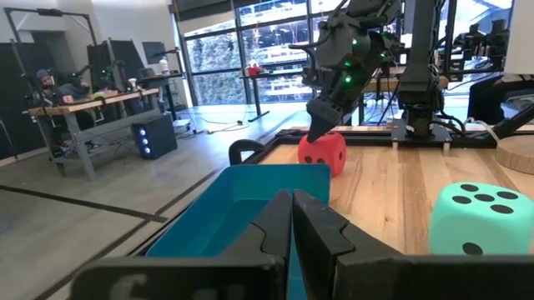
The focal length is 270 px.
From the wrist camera's view, which side of the turquoise die at x=482, y=212 faces toward the gripper: right or left? left
Listing the turquoise die at x=482, y=212 and the red die at x=325, y=151 by position from left to right, someone accidentally reversed the order. Which ended up last, the red die at x=325, y=151 or the turquoise die at x=482, y=212? the red die
If this scene were split into depth-ordered layers for compositing, would the layer for the red die at x=325, y=151 sit above the layer for the turquoise die at x=482, y=212? no
